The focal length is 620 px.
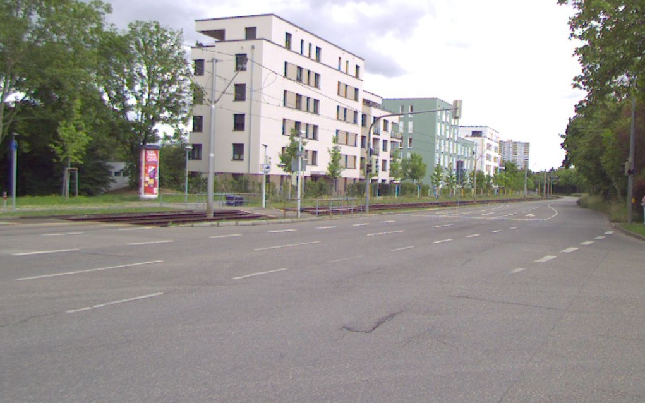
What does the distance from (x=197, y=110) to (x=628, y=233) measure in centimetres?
5247

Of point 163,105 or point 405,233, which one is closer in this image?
point 405,233

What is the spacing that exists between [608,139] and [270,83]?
34.4m

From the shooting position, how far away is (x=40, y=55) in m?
45.9

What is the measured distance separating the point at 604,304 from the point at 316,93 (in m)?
66.4

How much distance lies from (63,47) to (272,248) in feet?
126

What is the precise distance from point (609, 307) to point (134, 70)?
185ft

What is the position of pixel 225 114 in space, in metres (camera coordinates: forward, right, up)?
(62.82, -9.67, 8.40)

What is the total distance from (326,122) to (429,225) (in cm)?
5426

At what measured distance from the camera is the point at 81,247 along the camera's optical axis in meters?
13.2

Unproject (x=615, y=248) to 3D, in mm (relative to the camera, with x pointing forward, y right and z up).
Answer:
(15153, 7276, -1125)

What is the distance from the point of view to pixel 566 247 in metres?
15.1

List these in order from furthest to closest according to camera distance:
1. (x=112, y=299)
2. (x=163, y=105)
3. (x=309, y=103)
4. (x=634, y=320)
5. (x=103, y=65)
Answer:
(x=309, y=103) > (x=163, y=105) > (x=103, y=65) > (x=112, y=299) > (x=634, y=320)

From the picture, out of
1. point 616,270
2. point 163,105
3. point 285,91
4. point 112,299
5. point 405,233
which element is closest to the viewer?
point 112,299

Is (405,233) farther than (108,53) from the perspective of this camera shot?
No

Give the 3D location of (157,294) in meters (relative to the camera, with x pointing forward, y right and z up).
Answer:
(7.88, -2.06, -1.12)

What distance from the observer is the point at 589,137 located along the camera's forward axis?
4067cm

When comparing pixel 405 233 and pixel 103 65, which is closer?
pixel 405 233

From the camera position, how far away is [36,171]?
56.3 meters

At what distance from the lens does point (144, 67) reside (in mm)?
54740

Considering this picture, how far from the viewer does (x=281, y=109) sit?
6542cm

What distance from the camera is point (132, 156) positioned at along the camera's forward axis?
56009mm

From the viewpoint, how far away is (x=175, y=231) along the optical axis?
17800mm
